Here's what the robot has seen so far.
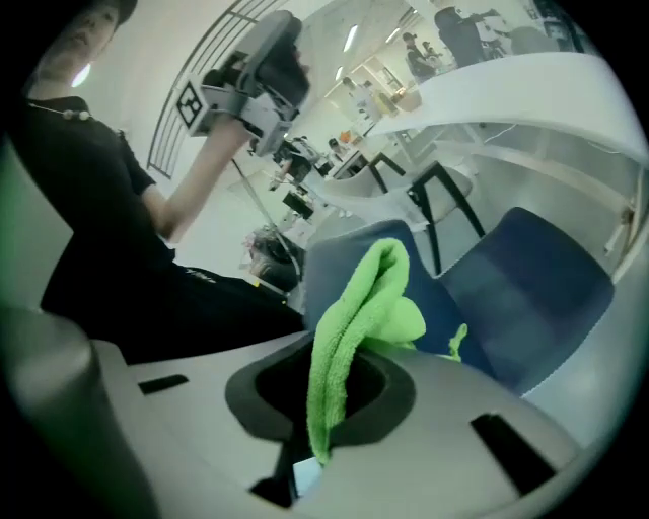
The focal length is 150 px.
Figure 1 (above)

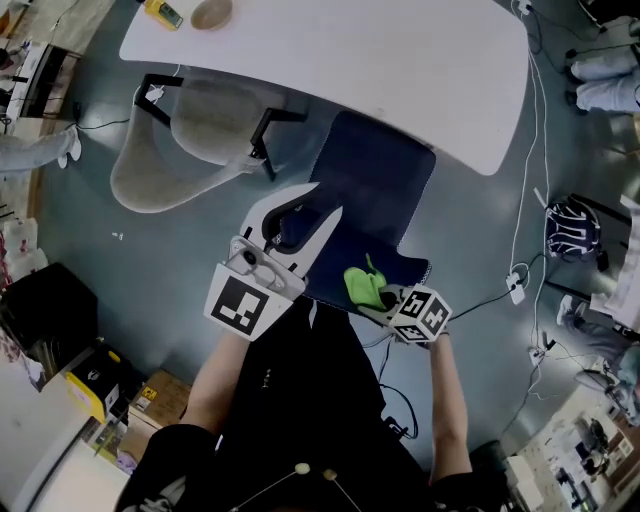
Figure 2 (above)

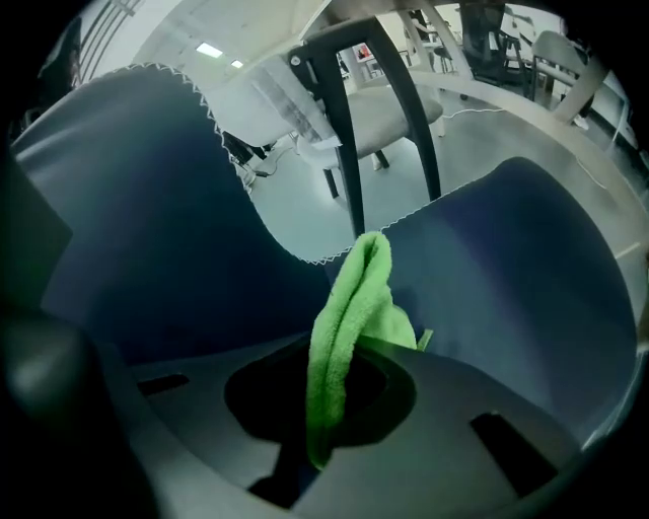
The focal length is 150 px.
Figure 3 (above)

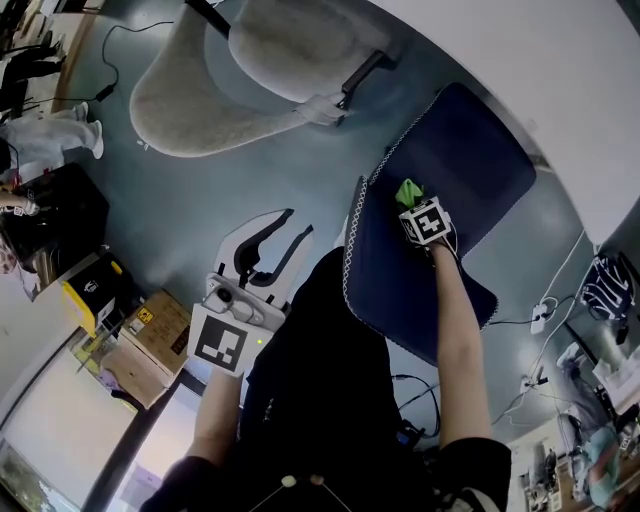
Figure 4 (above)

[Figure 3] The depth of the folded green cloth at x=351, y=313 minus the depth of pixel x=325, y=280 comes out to -9.0 cm.
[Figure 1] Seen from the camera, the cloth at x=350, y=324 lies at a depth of 7.9 cm.
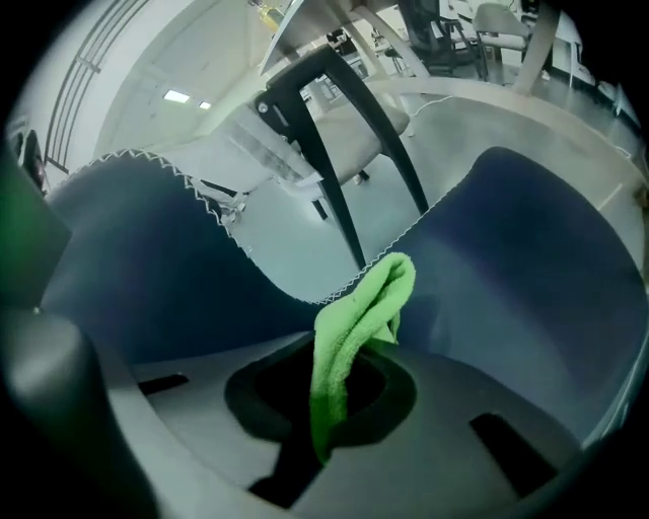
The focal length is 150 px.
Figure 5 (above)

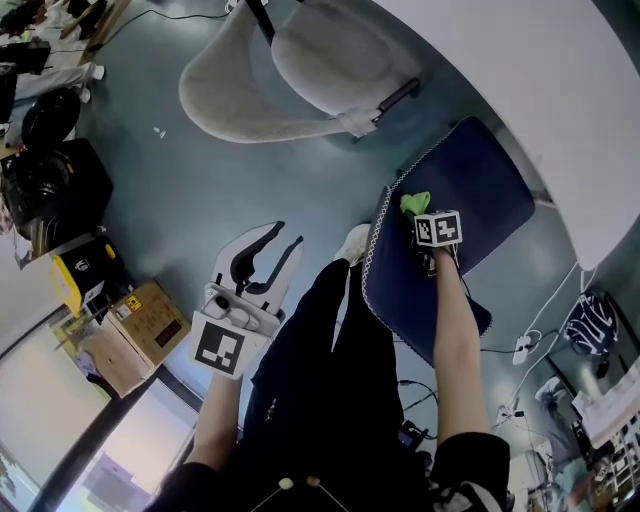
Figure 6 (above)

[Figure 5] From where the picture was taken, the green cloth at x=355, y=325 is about 8.2 cm away.
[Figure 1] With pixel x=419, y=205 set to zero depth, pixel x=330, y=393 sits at -36.5 cm.
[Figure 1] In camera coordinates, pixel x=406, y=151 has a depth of 70.8 cm.
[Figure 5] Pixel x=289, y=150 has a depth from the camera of 19.2 cm.
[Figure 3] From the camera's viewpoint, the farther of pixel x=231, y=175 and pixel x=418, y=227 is pixel x=418, y=227.
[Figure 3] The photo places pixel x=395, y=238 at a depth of 16.1 cm.
